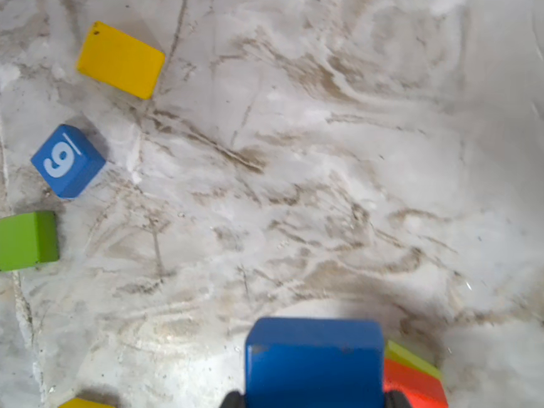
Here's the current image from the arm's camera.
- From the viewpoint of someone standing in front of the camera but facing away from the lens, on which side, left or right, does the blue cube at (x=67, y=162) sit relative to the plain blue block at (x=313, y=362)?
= left
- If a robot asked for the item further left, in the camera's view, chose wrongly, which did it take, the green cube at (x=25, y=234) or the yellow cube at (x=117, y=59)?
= the yellow cube
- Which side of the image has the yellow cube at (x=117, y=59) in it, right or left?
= left
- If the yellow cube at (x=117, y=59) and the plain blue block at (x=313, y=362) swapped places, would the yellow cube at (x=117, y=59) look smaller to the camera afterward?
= no
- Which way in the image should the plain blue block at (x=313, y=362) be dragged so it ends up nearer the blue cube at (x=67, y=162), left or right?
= left
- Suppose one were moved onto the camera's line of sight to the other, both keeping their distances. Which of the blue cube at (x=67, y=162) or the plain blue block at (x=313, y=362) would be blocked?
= the blue cube
